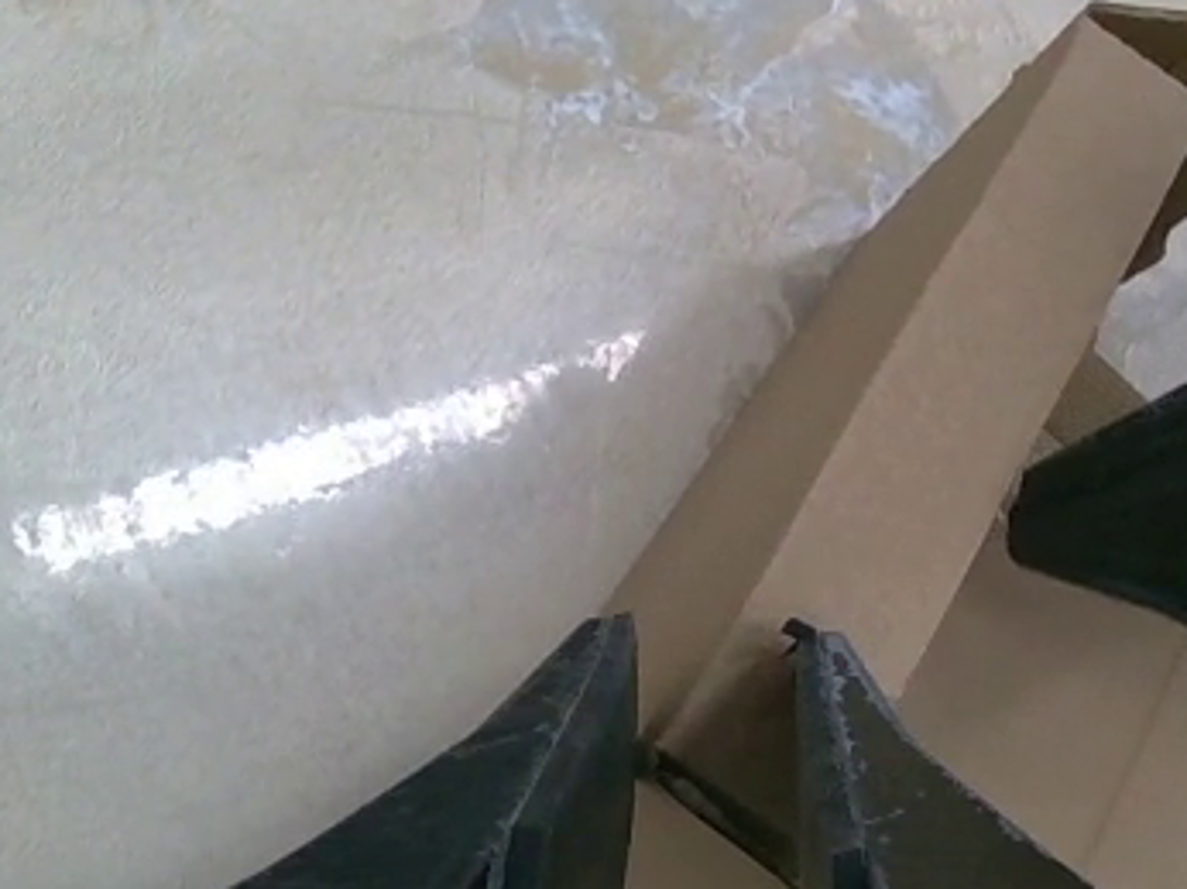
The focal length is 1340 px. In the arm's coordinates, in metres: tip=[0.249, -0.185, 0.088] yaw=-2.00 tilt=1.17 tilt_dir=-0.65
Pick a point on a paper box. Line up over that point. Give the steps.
Paper box: pixel (845, 506)
Spot straight below the gripper: (713, 654)
Gap right in the picture ≈ 0.016 m
Gap up in the picture ≈ 0.018 m
Picture right, in the arm's axes = (cos(yaw), sin(yaw)) = (cos(-2.00), sin(-2.00)) = (-0.416, -0.909)
Picture up, in the arm's axes = (-sin(yaw), cos(yaw)) = (0.909, -0.416)
Move = gap right × picture right + gap up × picture up = 0.016 × (-0.416, -0.909) + 0.018 × (0.909, -0.416) = (0.010, -0.022) m
Goal = tip + move = (0.249, -0.185) + (0.010, -0.022) = (0.259, -0.207) m
Length of the move = √(0.010² + (-0.022)²) = 0.024 m
Lined up before the move (within 0.02 m)? 0.024 ≥ 0.02, so no
